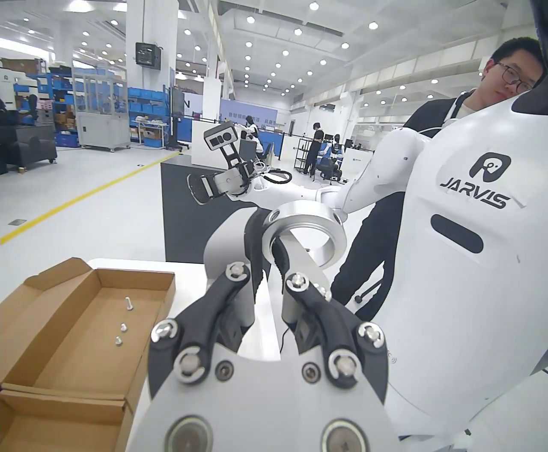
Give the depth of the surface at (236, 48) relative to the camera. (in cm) About 657.3 centimetres.
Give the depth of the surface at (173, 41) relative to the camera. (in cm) About 529.1 centimetres.
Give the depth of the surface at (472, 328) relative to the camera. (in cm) About 21.5 centimetres.
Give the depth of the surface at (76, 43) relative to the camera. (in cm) About 515.6 centimetres.
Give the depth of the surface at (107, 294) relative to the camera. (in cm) About 54.5 centimetres.
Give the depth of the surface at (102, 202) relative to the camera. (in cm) About 252.2 centimetres.
